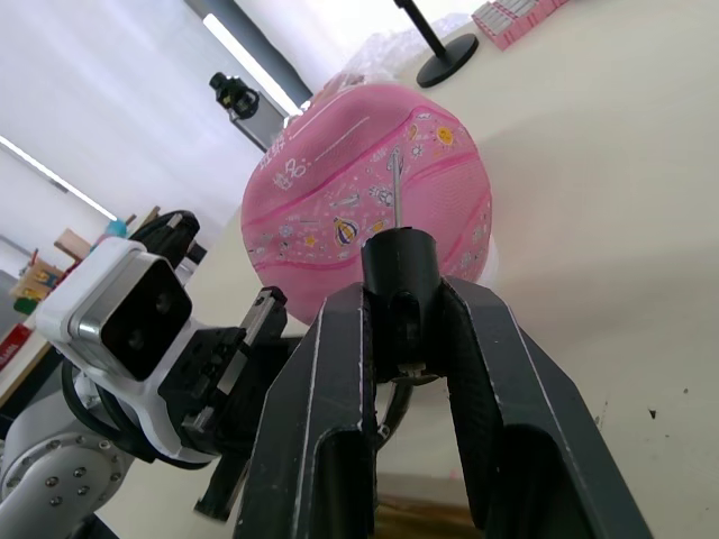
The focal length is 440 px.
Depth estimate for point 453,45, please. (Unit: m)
approx. 0.609 m
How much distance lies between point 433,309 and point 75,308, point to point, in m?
approx. 0.136 m
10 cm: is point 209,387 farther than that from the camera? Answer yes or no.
yes
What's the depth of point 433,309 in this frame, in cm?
approx. 9.0 cm
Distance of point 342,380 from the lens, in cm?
approx. 6.5 cm
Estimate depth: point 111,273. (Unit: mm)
approx. 166 mm
